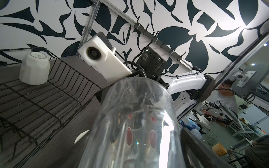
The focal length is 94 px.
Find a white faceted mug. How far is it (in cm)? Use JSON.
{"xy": [35, 68], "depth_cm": 35.9}
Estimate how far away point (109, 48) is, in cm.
15.3
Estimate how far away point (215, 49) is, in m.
0.638
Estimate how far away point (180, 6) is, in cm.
59.8
